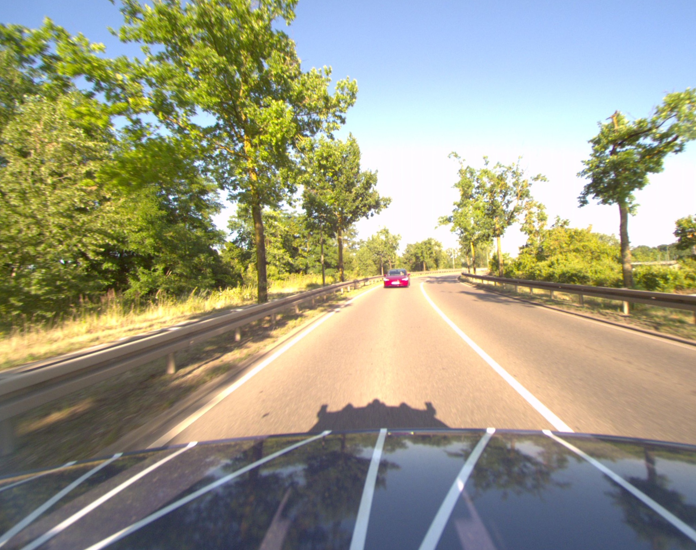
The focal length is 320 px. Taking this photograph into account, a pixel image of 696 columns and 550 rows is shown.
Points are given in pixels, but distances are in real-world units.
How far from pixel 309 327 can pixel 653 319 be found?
8.99 m

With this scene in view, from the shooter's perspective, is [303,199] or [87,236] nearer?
[87,236]

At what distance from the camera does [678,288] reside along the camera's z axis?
9764mm

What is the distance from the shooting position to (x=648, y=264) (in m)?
11.9

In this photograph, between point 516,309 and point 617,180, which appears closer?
point 617,180

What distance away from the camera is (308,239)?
52.3 meters

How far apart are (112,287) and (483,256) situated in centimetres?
3627

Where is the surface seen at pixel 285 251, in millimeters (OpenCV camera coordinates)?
(-7576, -2961, 41686)

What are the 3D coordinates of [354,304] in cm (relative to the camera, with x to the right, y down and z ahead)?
(37, 134, 1431)

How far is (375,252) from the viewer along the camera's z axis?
5854 cm

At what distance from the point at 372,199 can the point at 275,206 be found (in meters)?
11.7

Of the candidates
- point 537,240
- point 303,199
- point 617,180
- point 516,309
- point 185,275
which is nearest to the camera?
point 617,180

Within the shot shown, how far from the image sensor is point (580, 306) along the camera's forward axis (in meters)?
9.41

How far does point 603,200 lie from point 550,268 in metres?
14.9

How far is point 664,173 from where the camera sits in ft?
23.6

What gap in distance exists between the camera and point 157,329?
10.4 m

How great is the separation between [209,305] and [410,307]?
9.68 m

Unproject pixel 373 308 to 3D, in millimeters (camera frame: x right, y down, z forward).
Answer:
(1106, 1344, 12619)

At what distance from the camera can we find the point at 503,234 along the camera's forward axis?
63.8 feet

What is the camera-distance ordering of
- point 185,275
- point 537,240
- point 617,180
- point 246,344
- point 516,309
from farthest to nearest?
1. point 537,240
2. point 185,275
3. point 516,309
4. point 617,180
5. point 246,344

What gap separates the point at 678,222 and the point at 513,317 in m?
13.6

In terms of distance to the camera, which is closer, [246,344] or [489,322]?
[246,344]

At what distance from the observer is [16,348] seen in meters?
8.53
